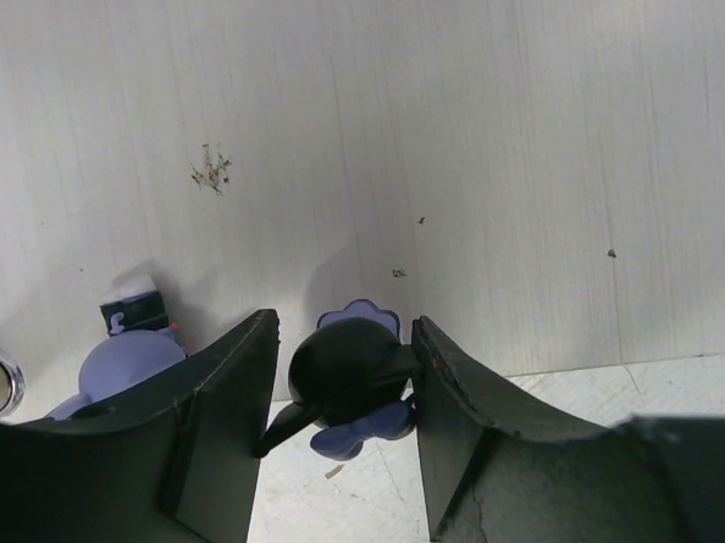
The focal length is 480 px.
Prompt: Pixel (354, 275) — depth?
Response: ~17.4 cm.

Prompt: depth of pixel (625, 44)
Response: ~15.6 cm.

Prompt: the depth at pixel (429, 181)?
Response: ~16.7 cm.

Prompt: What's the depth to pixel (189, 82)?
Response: ~17.1 cm.

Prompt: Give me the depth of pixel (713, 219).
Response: ~16.1 cm.

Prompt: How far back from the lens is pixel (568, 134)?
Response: ~16.1 cm.

